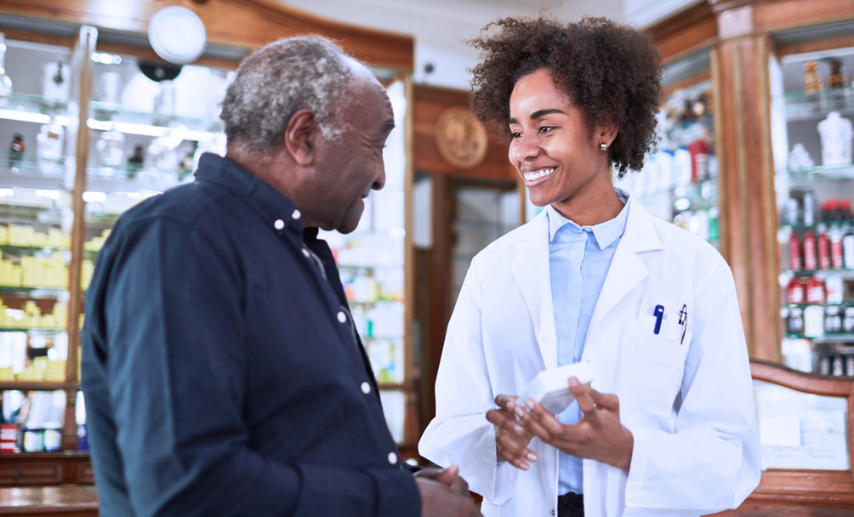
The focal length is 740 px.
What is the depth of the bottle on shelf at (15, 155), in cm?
419.5
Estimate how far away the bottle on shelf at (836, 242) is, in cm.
416.0
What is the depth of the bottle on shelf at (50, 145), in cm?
423.8
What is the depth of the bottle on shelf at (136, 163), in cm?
447.3
